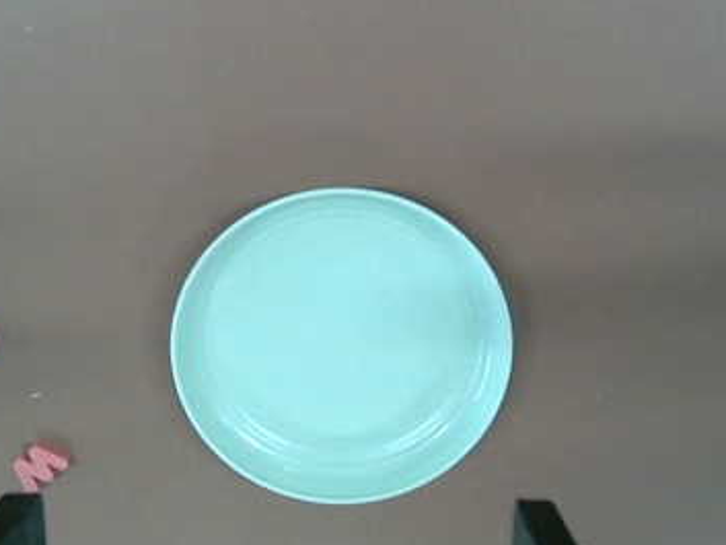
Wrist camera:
(1) Would the gripper have to move left or right to meet the green plate at (342, 344)? Answer in a sentence.
Solution: For alignment with the green plate at (342, 344), the direction of travel is right.
(2) How far is the green plate at (342, 344) beyond where the jaws currently end, along the gripper axis? Answer in a sentence.
Solution: The forward distance from the fingertips along the tool axis to the green plate at (342, 344) is 32 cm.
